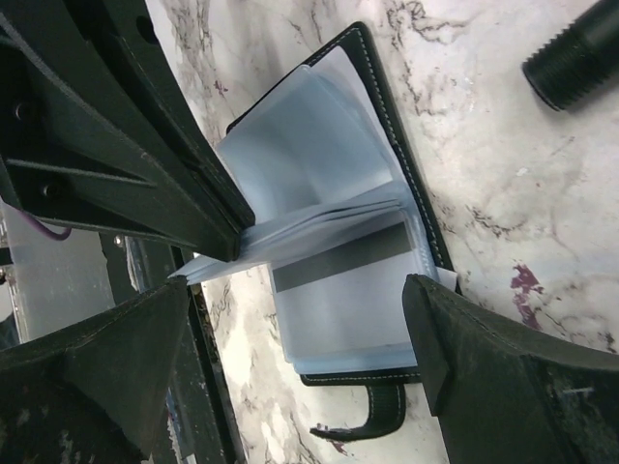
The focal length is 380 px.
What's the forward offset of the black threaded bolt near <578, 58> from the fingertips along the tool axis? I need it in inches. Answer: 1
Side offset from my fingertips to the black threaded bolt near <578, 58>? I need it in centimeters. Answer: right 8
